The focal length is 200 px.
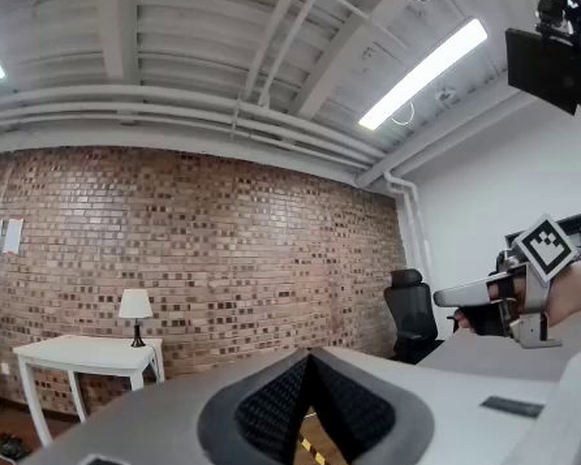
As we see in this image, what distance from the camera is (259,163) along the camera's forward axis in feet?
6.42

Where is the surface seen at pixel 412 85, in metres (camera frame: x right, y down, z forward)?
(0.833, -1.059, 1.073)

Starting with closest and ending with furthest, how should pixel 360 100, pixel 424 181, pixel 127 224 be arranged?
pixel 127 224, pixel 360 100, pixel 424 181

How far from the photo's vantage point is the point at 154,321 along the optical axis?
1.19 metres

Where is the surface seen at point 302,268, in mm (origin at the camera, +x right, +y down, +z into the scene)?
(116, 342, 1814)

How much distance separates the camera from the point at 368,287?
6.870ft

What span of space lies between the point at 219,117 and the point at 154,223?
1.00m

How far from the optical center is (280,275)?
1707 mm

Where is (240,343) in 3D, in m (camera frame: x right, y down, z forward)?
(-0.406, 0.871, 1.390)

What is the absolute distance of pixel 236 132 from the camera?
1673 mm

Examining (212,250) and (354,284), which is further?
(354,284)

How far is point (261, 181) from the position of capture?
74.88 inches

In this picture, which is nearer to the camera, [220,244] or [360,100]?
[220,244]

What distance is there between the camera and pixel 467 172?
5.844 feet

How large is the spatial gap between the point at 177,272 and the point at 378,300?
210.1cm

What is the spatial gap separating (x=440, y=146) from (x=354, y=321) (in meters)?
2.09

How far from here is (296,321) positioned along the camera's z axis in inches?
64.31

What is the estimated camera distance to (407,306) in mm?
1484

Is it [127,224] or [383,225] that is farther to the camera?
[383,225]

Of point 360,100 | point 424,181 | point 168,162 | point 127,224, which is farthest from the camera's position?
point 424,181

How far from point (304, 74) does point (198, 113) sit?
1.00 metres

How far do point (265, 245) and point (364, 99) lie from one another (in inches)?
71.44

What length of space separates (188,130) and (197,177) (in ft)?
1.79
